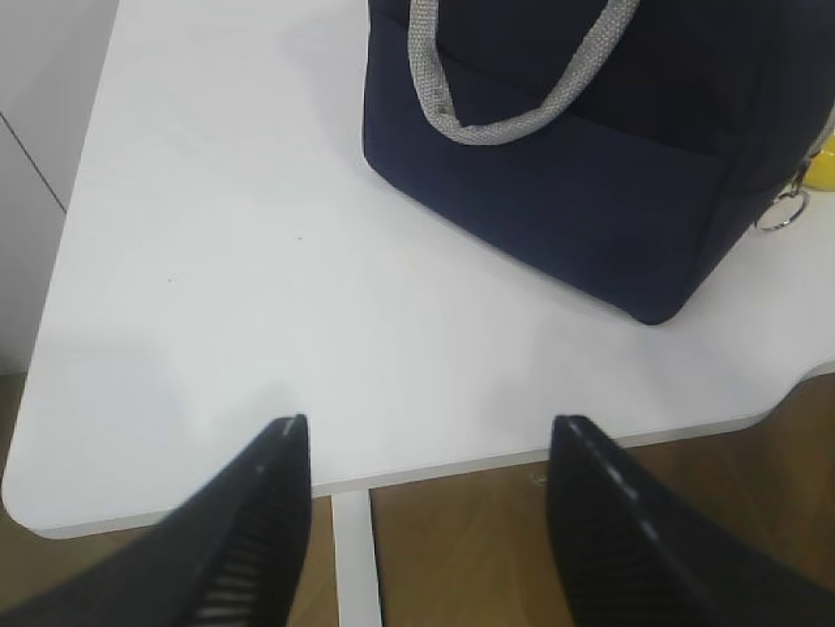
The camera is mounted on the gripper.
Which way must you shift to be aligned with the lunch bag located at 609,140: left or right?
right
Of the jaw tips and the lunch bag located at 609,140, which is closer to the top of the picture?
The lunch bag located at 609,140.
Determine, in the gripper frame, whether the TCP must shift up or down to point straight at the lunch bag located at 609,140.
up
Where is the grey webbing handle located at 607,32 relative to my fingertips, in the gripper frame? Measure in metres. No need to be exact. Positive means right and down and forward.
0.08, -0.08, 0.19
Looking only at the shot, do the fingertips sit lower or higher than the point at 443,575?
Higher.
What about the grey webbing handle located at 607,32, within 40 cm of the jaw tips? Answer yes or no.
Yes.
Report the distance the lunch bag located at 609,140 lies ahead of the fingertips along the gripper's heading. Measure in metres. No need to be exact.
0.20
